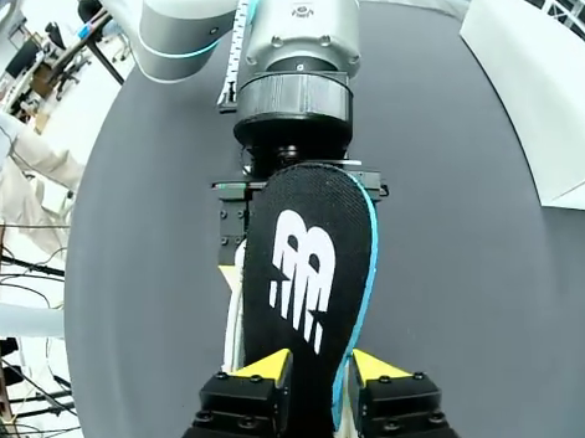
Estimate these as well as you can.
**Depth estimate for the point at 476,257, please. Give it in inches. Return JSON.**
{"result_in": 8.4}

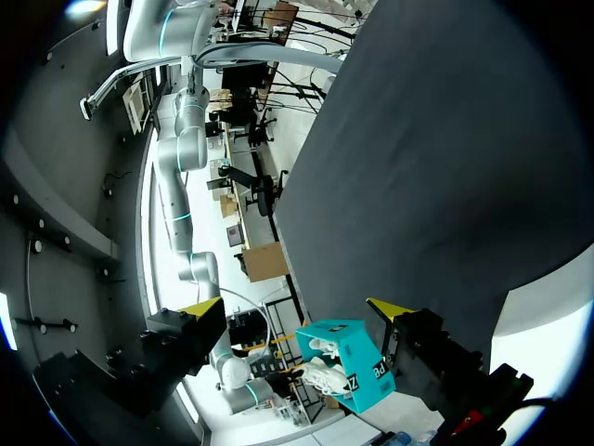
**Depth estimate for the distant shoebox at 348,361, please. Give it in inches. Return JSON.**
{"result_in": 16.9}

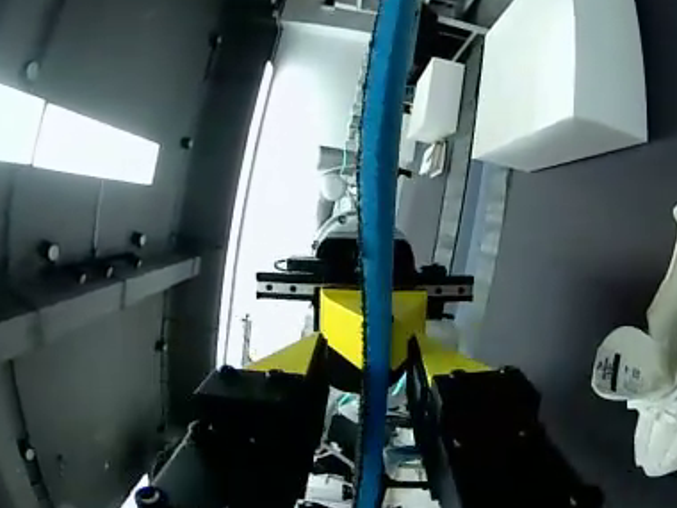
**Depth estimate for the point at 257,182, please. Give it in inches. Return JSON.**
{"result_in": 188.2}

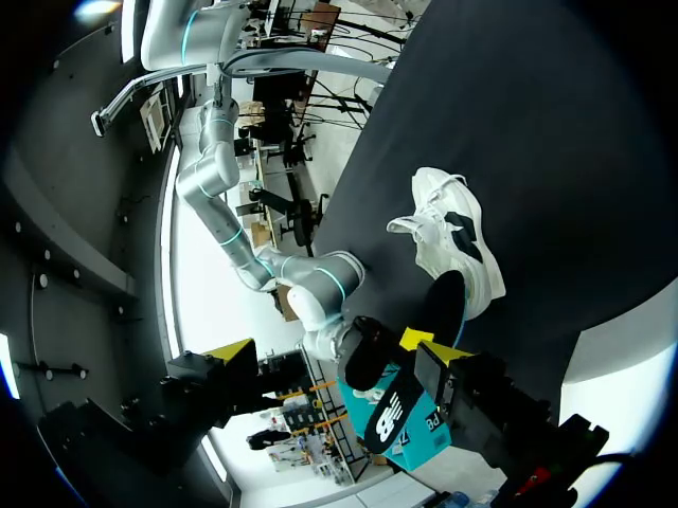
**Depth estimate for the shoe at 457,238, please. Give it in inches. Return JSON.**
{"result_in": 12.5}

